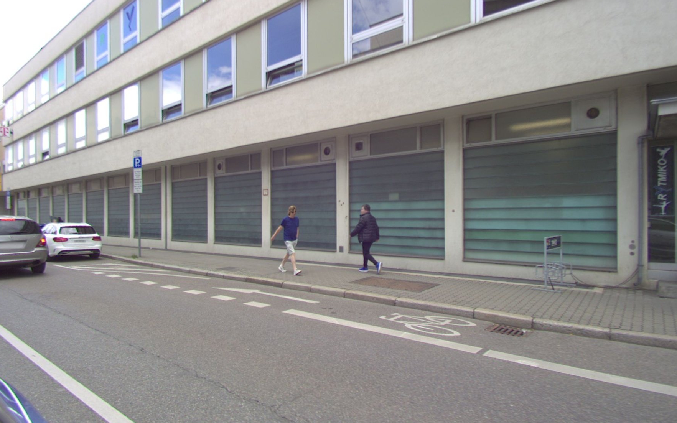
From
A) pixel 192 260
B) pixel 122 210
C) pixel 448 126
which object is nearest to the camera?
pixel 448 126

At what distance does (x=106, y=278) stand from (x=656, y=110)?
479 inches

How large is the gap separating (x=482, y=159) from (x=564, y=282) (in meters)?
3.02

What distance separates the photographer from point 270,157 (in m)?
13.3

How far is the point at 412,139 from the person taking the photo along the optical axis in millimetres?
10100

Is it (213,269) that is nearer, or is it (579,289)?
(579,289)

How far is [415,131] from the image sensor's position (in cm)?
1070

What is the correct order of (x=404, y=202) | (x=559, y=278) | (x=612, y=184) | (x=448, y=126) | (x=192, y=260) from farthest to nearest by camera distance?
1. (x=192, y=260)
2. (x=404, y=202)
3. (x=448, y=126)
4. (x=612, y=184)
5. (x=559, y=278)

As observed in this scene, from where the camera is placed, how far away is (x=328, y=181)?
11.8m

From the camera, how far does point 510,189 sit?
8.67 meters

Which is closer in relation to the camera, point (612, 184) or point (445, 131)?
point (612, 184)

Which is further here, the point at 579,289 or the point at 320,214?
the point at 320,214

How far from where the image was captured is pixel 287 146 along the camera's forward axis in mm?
12880

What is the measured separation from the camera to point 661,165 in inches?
282

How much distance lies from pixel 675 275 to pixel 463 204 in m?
3.90

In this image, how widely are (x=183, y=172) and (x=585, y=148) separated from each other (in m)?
14.8

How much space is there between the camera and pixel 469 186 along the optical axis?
30.2ft

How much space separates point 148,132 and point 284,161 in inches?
312

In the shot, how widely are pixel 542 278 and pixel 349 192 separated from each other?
5342 millimetres

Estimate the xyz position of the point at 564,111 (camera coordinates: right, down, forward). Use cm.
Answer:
(507, -218, 885)

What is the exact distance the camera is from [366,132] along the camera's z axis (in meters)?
11.0

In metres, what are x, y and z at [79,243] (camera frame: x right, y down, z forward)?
(-9.86, 1.19, 14.11)

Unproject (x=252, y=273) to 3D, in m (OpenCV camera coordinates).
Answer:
(-2.19, 1.54, 9.68)
